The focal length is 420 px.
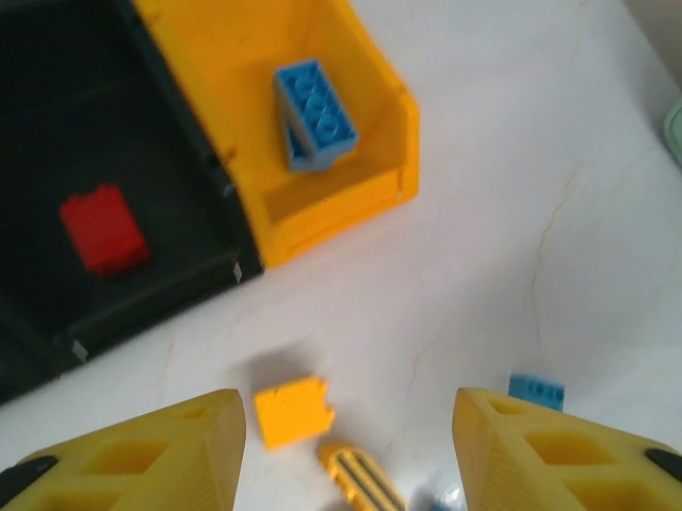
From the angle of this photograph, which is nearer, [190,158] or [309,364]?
[190,158]

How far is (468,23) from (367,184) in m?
0.234

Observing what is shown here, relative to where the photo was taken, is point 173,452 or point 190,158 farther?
point 190,158

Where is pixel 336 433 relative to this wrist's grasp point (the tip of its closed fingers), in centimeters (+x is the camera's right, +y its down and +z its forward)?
(-0.5, 8.1, 17.7)

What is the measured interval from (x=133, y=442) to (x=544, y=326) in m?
0.325

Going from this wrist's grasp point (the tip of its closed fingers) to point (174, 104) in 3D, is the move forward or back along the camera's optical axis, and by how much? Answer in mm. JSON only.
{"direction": "forward", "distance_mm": 122}

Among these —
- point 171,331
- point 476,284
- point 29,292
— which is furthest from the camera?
point 476,284

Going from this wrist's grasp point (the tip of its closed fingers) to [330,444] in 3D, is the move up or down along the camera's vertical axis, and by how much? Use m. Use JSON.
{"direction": "down", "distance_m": 0.086}

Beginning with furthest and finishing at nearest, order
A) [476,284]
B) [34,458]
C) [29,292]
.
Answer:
[476,284] > [29,292] > [34,458]

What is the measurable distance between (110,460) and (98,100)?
28.1cm

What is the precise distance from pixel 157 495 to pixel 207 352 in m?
0.219

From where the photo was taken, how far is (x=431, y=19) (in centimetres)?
38.1

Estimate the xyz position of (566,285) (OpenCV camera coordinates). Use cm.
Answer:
(18.6, 2.6, 34.5)

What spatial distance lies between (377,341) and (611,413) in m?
0.200

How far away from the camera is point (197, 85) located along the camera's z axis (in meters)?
0.222

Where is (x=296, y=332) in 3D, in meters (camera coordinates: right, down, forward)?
(-0.030, 0.052, 0.281)

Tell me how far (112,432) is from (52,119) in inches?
10.93

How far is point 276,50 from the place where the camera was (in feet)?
1.058

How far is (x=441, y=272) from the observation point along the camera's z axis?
0.319 m

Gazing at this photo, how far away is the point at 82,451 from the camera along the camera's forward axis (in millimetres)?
66

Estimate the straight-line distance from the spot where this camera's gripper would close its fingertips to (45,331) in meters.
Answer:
0.181

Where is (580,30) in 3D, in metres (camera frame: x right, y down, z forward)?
(0.247, -0.233, 0.429)

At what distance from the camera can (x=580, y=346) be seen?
1.094 feet

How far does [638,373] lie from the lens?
34.1 cm

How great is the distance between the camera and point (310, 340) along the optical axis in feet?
0.924

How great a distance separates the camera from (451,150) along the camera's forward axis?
350mm
